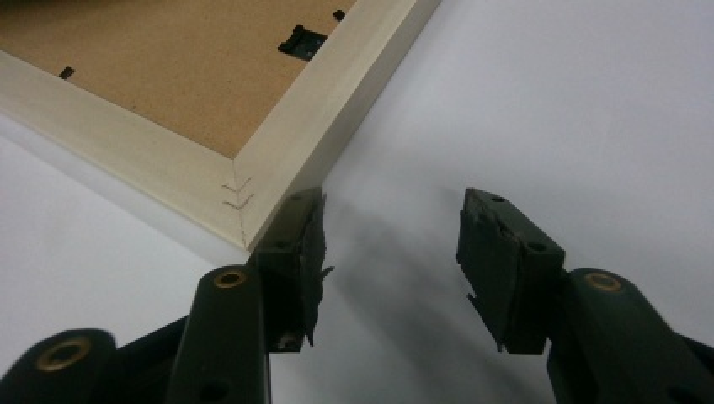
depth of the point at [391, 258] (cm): 11.8
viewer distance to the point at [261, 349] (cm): 5.3
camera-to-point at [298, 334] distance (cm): 7.4
